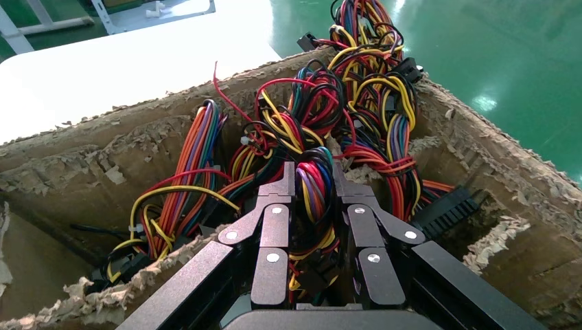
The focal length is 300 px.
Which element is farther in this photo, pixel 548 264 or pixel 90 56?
pixel 90 56

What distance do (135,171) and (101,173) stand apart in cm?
2.1

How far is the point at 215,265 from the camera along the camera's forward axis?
84 mm

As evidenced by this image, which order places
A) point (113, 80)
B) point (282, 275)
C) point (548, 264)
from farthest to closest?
point (113, 80)
point (548, 264)
point (282, 275)

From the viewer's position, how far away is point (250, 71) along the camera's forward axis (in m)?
0.219

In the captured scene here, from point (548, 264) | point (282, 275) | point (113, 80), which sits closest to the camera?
point (282, 275)

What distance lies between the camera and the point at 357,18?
0.765ft

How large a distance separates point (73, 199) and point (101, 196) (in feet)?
0.052

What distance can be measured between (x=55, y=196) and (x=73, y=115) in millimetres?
466

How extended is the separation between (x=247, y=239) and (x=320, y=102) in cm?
12.8

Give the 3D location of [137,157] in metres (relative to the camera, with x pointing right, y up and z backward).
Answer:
(-0.107, 0.008, -0.206)

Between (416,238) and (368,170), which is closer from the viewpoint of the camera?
(416,238)

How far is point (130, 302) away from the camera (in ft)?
0.492

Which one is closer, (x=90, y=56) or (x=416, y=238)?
(x=416, y=238)

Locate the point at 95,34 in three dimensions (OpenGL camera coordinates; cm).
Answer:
(-122.0, 82.8, -183.6)

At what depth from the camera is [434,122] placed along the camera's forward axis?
0.222 m

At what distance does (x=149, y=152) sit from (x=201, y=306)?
0.515 ft

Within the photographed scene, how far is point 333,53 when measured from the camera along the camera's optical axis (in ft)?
0.800

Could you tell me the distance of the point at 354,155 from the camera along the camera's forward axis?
197 millimetres

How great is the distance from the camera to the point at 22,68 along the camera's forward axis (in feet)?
2.153

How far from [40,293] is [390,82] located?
0.246 metres

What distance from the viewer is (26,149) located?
0.563ft

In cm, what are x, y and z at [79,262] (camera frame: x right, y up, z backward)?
(-15.9, -7.0, -22.0)
